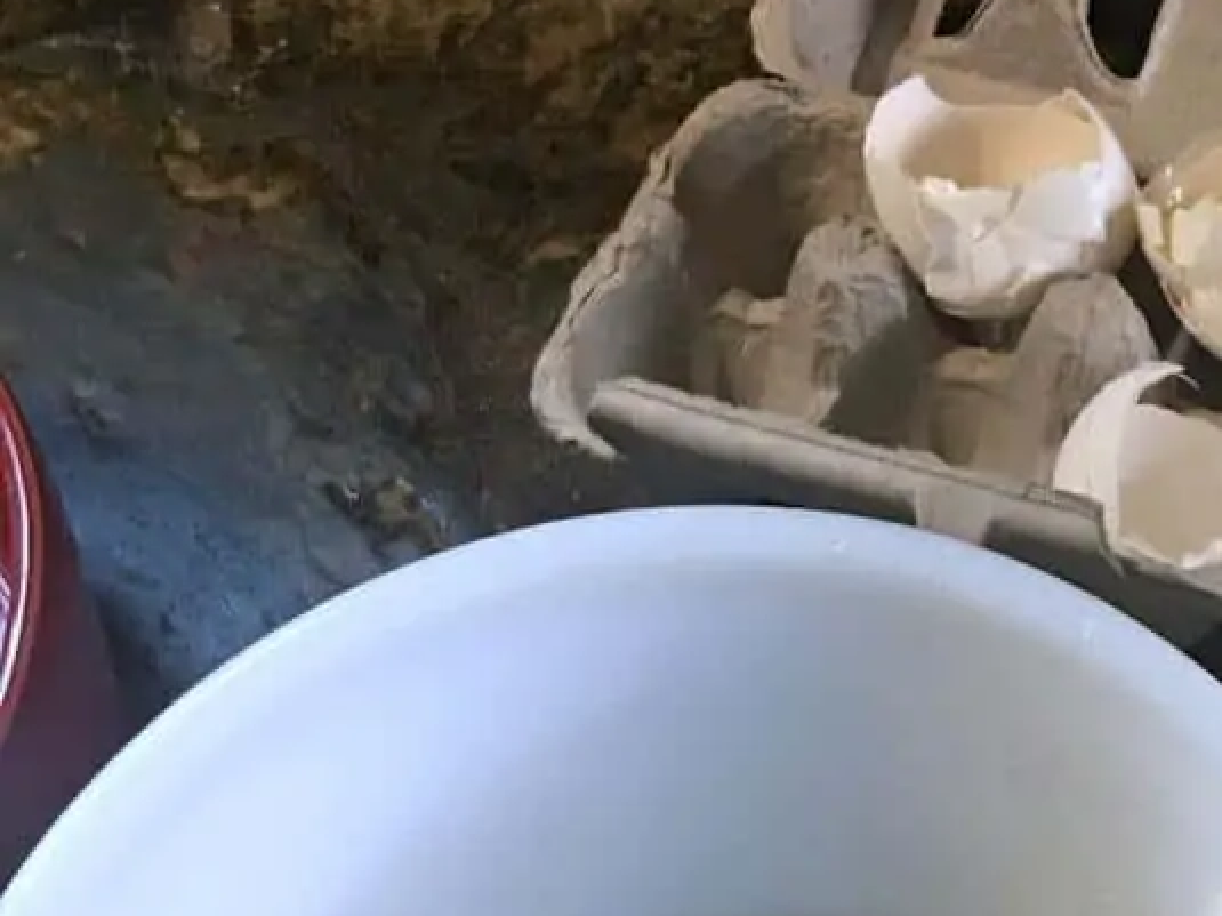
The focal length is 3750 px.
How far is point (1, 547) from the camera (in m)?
0.566
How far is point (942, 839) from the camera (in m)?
0.558
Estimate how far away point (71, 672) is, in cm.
56.8
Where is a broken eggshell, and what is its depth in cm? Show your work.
Pixel: (997, 195)
Edges: (864, 163), (1136, 229)
Span in pixels = sqrt((1136 - 864)^2 + (229 - 163)^2) = 280 px
True span: about 4.4 cm
Distance = focal length * true span / span in pixels = 3750 * 4.4 / 280 = 58.9 cm
